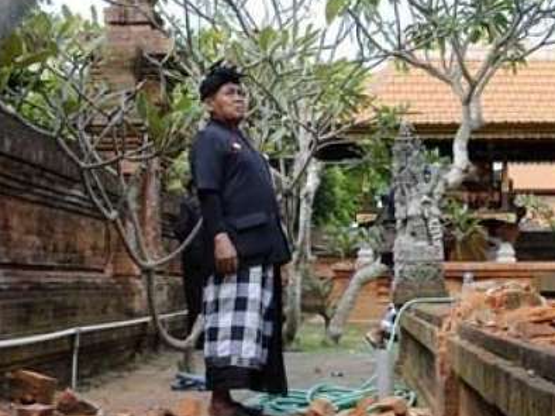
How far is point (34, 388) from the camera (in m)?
4.992
